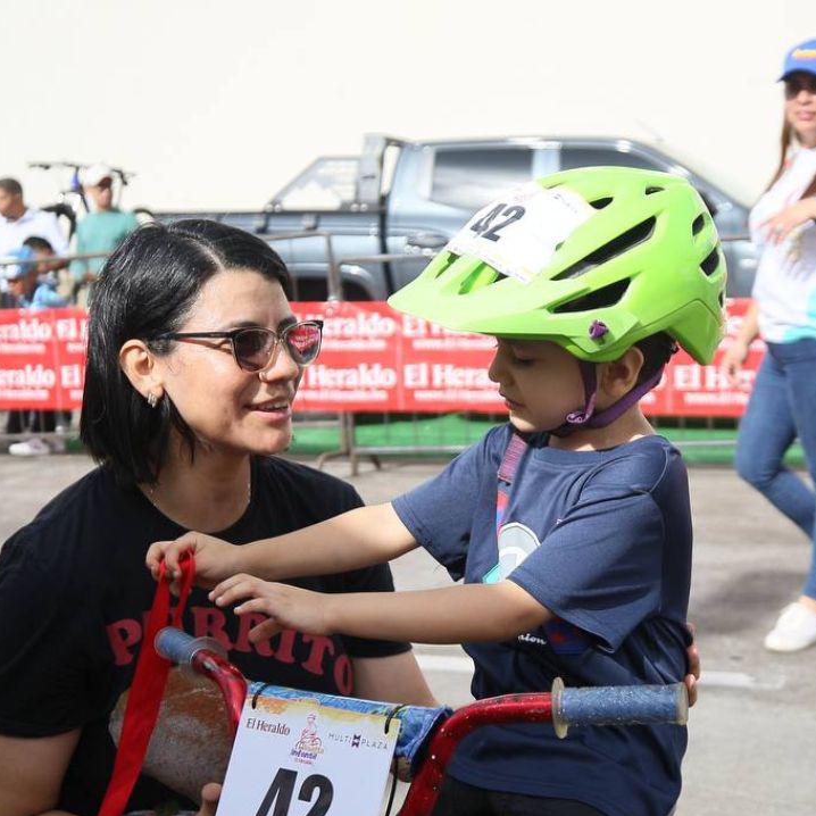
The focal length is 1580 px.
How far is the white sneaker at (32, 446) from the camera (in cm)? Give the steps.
Edges: (7, 450), (50, 445)
Real size across the view: about 32.0 cm
Apparent size = sqrt((50 - 7)^2 + (450 - 445)^2) = 43 px
Distance = focal length * real size / apparent size = 1580 * 32.0 / 43 = 1175.8 cm
